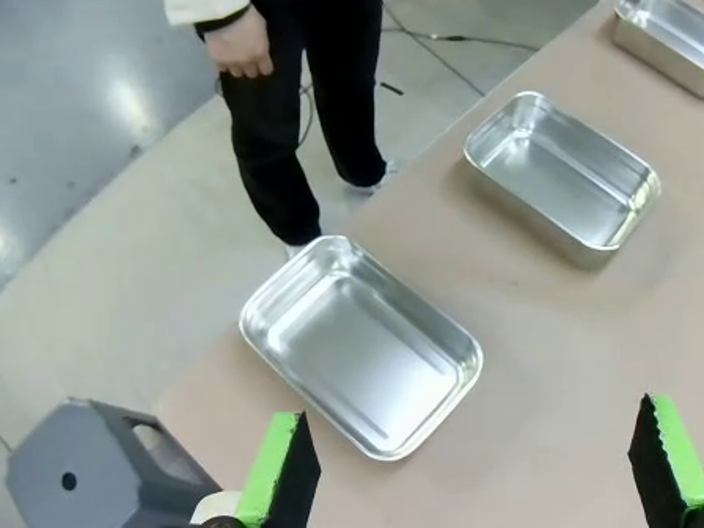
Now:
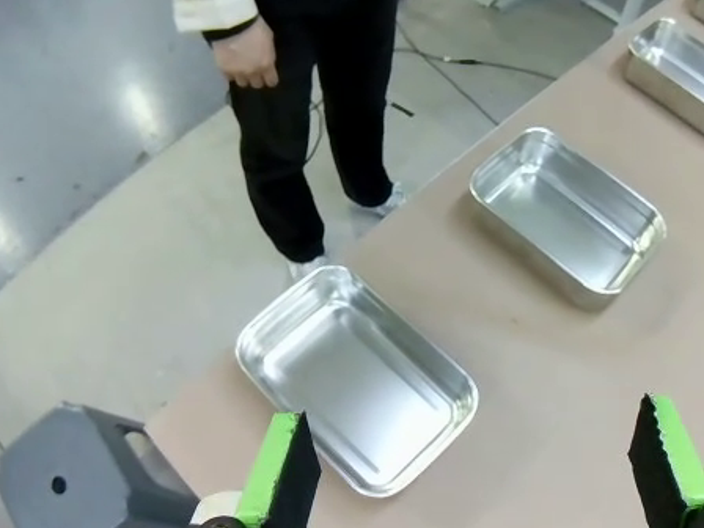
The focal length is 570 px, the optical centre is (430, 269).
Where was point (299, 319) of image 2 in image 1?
[301, 291]
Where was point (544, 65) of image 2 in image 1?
[531, 37]
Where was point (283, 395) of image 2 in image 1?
[289, 367]
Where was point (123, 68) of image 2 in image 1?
[110, 65]
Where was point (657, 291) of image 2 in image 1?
[655, 248]
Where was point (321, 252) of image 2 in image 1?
[317, 234]
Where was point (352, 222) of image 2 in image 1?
[347, 202]
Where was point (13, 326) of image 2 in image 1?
[15, 327]
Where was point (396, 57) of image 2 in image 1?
[384, 37]
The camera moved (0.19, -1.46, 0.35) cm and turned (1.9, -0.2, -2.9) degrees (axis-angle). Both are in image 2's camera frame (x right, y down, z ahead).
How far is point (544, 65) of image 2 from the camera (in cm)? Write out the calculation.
Same point in image 1: (531, 37)
Lens distortion: too large to triangulate
Estimated depth ≈ 202.6 cm
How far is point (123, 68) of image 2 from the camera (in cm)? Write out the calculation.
Same point in image 1: (110, 65)
Lens distortion: too large to triangulate
Estimated depth ≈ 193.0 cm
